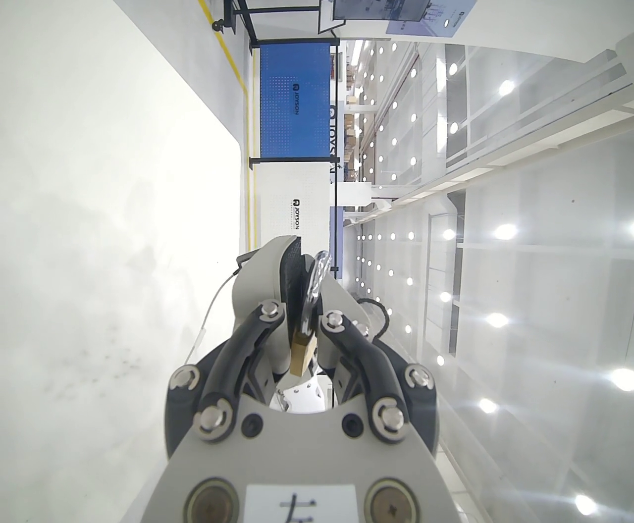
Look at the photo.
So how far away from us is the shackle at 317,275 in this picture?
roughly 0.12m
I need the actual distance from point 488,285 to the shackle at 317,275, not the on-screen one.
roughly 5.61m
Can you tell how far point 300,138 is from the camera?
roughly 2.90m
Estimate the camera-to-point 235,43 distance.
roughly 2.22m
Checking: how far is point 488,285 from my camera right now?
roughly 4.47m
